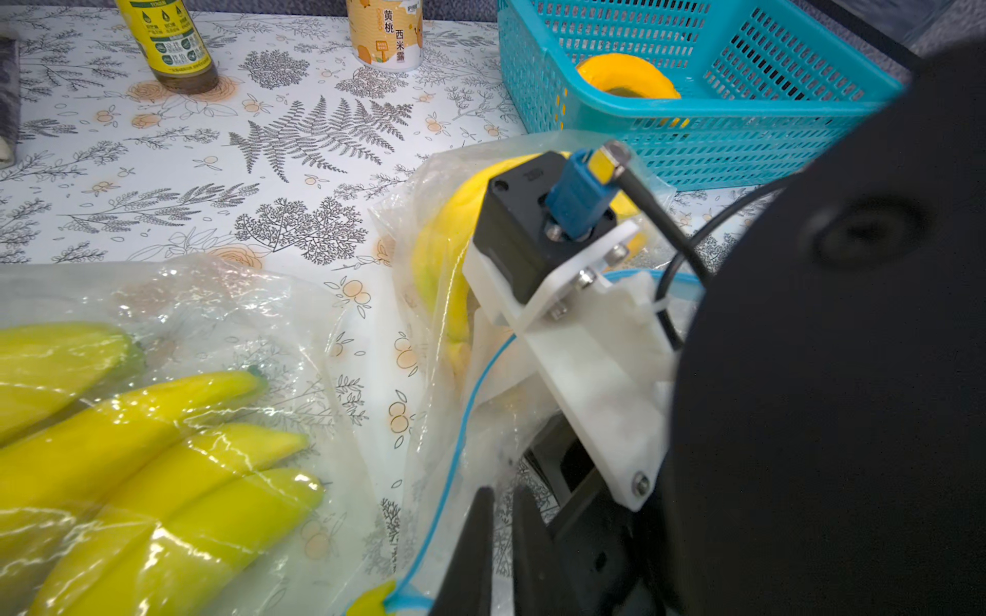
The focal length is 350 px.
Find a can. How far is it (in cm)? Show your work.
Pixel: (386, 32)
Endpoints: (351, 36), (422, 36)
Apparent size = 422 - 351 = 71 px
Actual size: about 7.0 cm
Distance = focal length * actual size / apparent size = 350 * 7.0 / 71 = 34.5 cm
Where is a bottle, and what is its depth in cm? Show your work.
Pixel: (171, 47)
Endpoints: (144, 54), (195, 27)
Apparent size = sqrt((195 - 144)^2 + (54 - 27)^2) = 58 px
Actual size: about 4.2 cm
Distance = focal length * actual size / apparent size = 350 * 4.2 / 58 = 25.3 cm
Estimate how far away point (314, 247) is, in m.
0.24
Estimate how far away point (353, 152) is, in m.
0.30
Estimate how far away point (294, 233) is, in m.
0.25
